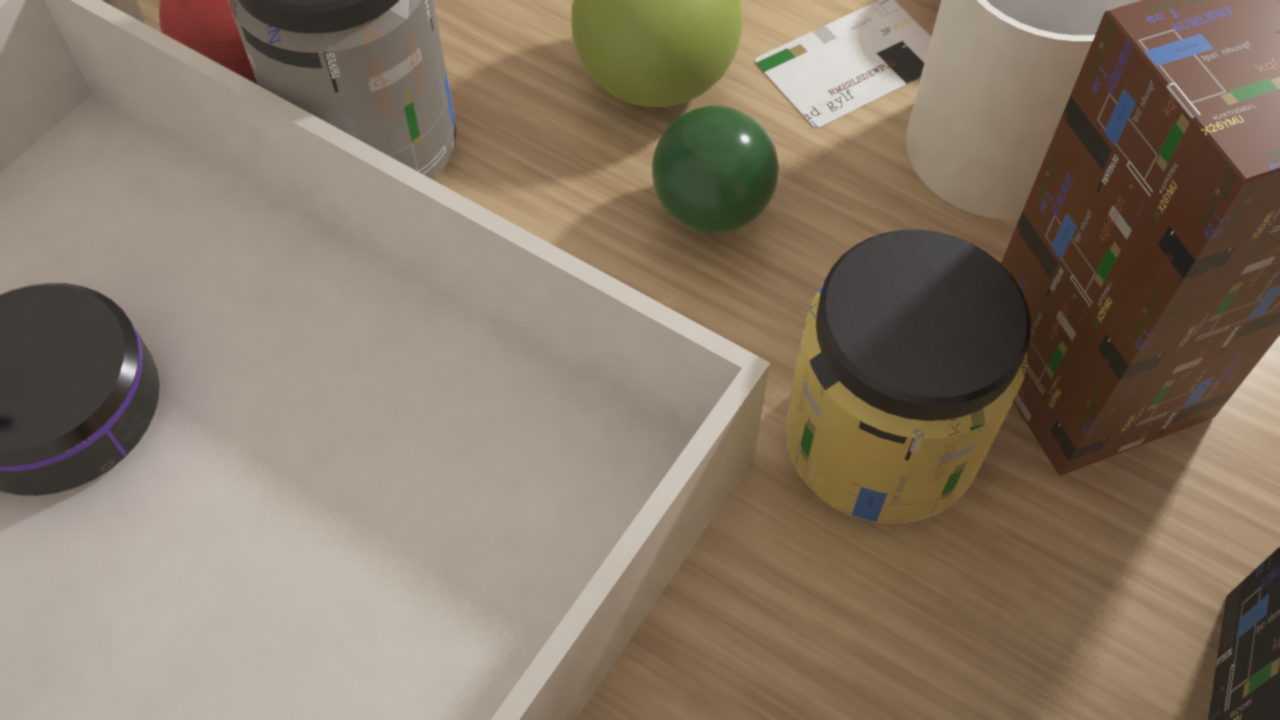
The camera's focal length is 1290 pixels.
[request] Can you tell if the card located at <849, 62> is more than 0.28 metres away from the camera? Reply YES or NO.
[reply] YES
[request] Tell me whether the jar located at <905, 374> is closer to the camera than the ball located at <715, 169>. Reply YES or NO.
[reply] YES
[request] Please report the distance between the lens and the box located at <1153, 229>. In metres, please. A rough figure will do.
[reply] 0.41 metres
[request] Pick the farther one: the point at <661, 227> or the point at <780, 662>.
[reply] the point at <661, 227>
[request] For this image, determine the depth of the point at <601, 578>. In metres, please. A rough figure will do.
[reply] 0.43 metres
